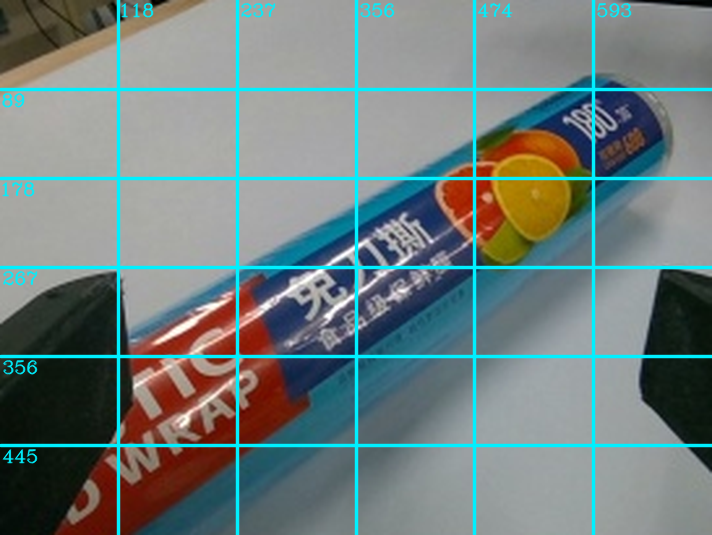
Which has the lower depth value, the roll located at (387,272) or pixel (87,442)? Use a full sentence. Between the roll located at (387,272) and pixel (87,442), the one more in the foreground is pixel (87,442).
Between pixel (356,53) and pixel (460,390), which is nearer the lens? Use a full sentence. Depth-wise, of pixel (460,390) and pixel (356,53), the nearer is pixel (460,390).
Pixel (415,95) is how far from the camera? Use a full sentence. The image puts pixel (415,95) at a depth of 363 millimeters.
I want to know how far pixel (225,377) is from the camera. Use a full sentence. From the viewpoint of this photo, pixel (225,377) is 137 millimeters away.
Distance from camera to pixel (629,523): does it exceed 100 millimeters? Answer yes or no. Yes
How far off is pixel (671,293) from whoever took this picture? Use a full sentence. Measured from the camera, pixel (671,293) is 91 millimeters away.
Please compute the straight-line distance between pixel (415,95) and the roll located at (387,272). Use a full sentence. A string stretched from pixel (415,95) to the roll located at (387,272) would measure 231 millimeters.
